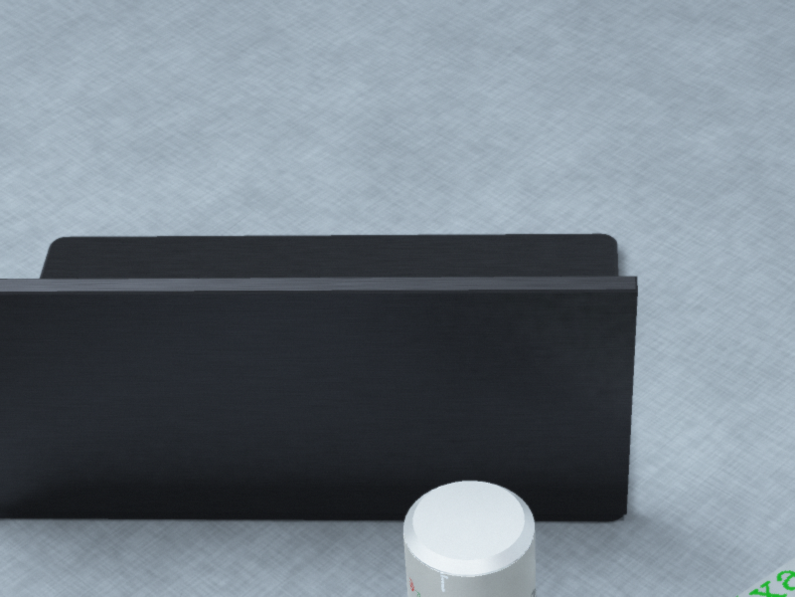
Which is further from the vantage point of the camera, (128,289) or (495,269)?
(495,269)

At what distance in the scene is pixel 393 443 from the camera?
972 mm

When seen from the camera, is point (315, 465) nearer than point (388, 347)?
No

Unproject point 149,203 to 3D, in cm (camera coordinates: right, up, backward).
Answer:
(-14.8, 5.7, -125.9)

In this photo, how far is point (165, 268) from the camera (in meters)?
1.189

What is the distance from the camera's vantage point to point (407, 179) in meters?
1.264

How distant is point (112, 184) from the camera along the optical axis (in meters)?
1.276

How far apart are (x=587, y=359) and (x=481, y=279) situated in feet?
0.229

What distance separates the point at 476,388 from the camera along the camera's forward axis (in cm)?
92.7

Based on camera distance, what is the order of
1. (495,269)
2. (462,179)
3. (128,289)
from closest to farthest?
(128,289) < (495,269) < (462,179)

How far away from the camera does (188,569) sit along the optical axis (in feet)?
3.350

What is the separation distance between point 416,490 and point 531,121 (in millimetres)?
364

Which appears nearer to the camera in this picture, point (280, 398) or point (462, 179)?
point (280, 398)

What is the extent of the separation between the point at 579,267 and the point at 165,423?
0.988ft

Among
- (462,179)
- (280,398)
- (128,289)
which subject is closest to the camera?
(128,289)

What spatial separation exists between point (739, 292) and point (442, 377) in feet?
0.985

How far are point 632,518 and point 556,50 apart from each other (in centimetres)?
43.0

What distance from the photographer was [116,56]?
4.561 feet

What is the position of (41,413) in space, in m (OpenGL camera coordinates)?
(-0.162, -0.052, -0.961)

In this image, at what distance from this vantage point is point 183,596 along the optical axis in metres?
1.007

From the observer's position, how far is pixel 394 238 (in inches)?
47.23

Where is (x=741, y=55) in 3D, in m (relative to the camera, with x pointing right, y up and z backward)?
(0.221, 0.156, -1.351)

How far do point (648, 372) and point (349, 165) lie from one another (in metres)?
0.259
